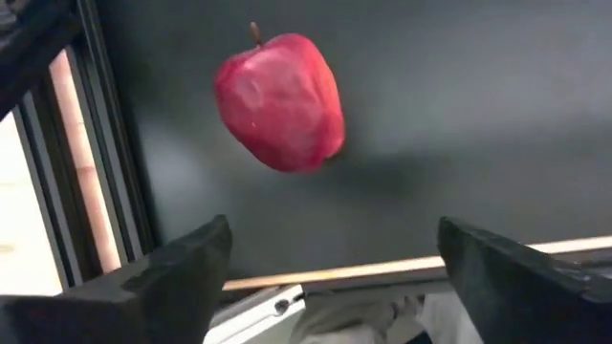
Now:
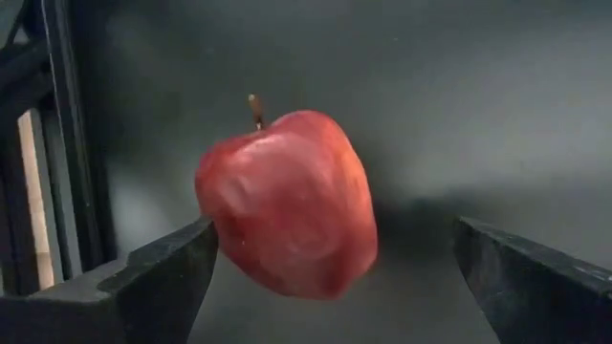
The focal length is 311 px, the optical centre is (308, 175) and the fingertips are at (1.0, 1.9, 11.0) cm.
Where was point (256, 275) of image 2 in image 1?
[259, 152]
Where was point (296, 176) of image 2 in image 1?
[287, 77]
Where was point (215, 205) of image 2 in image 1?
[231, 101]
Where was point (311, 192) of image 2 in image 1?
[298, 88]
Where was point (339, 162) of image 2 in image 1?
[316, 68]
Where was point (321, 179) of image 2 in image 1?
[304, 78]
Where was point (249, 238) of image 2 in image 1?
[257, 125]
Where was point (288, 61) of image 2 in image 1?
out of view
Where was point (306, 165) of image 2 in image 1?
[294, 69]
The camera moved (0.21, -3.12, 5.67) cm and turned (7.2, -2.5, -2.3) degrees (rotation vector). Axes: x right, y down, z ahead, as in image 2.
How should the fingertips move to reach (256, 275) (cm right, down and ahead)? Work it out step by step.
Match in image 1: (259, 152)
Lens distortion: small
Without the rotation = (259, 152) rotated by (-7.2, 2.5, 2.3) degrees = (273, 189)
Disparity in y = 189 − 275 = -86 px
Pixels from centre = 189 − 175 = 14 px
Depth = (focal length × move down − pixels from centre × move ahead) / disparity = (311 × (-3.12) − 14 × 5.67) / (-86) = (-970.32 − 79.38) / (-86) = -1049.7 / (-86) = 12.2 cm
Right of the camera = (x − centre x) × depth / focal length = (256 − 308) × 12.2 / 311 = -2.0 cm
Down from the camera = (y − centre y) × depth / focal length = (275 − 175) × 12.2 / 311 = 3.9 cm
From the fingertips = (right, down, depth) − fingertips = (-2.0, 3.9, 12.2) − (1.0, 1.9, 11.0) = (-3.0, 2.0, 1.2) cm
Between the fingers? no
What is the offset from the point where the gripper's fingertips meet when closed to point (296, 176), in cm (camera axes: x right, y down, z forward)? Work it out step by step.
Match in image 1: (287, 77)
Lens distortion: small
Without the rotation = (287, 77) rotated by (-7.2, 2.5, 2.3) degrees = (304, 118)
Disparity in y = 118 − 176 = -58 px
Pixels from centre = 118 − 175 = -57 px
Depth = (focal length × move down − pixels from centre × move ahead) / disparity = (311 × (-3.12) − (-57) × 5.67) / (-58) = (-970.32 − (-323.19)) / (-58) = -647.13 / (-58) = 11.2 cm
Right of the camera = (x − centre x) × depth / focal length = (296 − 308) × 11.2 / 311 = -0.4 cm
Down from the camera = (y − centre y) × depth / focal length = (176 − 175) × 11.2 / 311 = 0.0 cm
From the fingertips = (right, down, depth) − fingertips = (-0.4, 0.0, 11.2) − (1.0, 1.9, 11.0) = (-1.4, -1.9, 0.2) cm
Between the fingers? maybe
